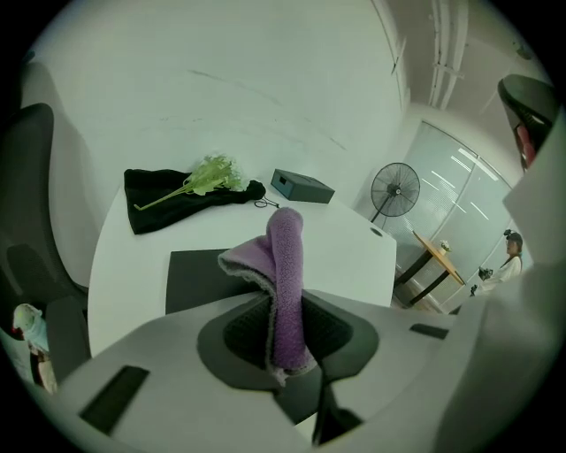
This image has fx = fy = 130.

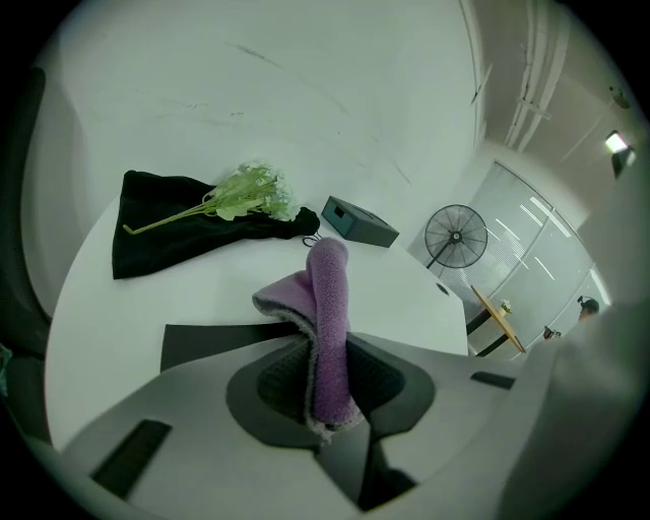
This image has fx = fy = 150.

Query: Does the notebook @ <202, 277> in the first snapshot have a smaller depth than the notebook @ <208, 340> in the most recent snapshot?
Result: No.
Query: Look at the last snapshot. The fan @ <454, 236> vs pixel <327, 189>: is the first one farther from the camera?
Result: Yes.
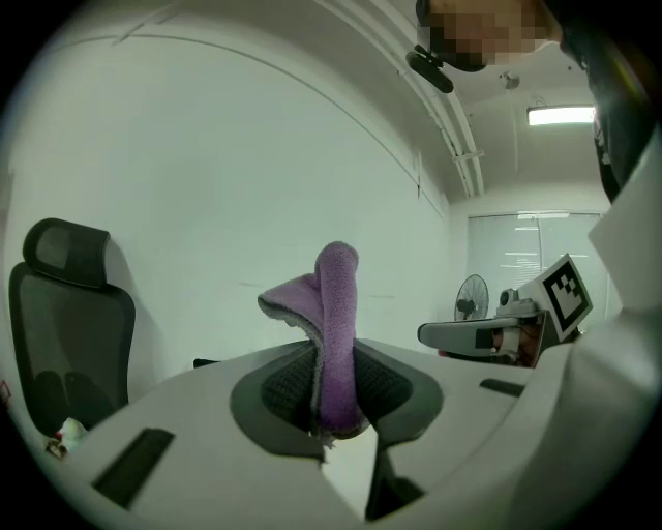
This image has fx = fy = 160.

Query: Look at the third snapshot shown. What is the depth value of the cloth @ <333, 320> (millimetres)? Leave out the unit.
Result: 100
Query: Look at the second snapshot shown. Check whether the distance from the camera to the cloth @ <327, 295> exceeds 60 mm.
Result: Yes.
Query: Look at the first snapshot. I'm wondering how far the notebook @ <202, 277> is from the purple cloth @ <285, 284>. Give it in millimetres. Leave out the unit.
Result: 108
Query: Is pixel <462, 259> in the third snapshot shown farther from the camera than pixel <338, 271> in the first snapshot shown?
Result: Yes.
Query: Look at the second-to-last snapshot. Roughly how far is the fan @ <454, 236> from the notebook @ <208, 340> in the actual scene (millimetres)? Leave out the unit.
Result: 2265
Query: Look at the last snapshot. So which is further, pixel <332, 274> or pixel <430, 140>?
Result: pixel <430, 140>
